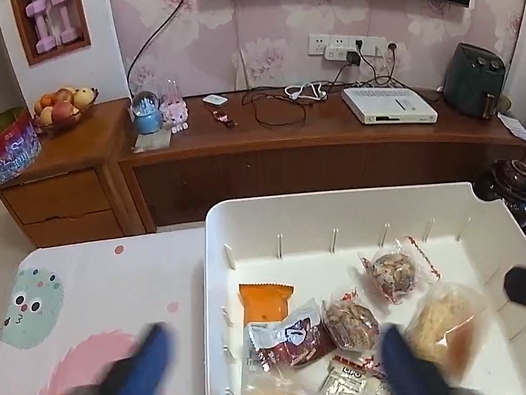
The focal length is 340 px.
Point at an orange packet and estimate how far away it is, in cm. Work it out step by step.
Location: (265, 302)
Edges: (243, 304), (287, 303)
Size in the image = √((287 − 243)² + (304 − 303)²) = 44 px
True size ≈ 4.2 cm
Distance from the camera = focal length × true size ÷ size in the image = 340 × 4.2 ÷ 44 = 32.5 cm
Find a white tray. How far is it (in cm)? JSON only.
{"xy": [524, 363], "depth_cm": 25.9}
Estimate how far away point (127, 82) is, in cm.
110.6
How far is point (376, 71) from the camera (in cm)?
127.0
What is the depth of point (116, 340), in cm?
31.1
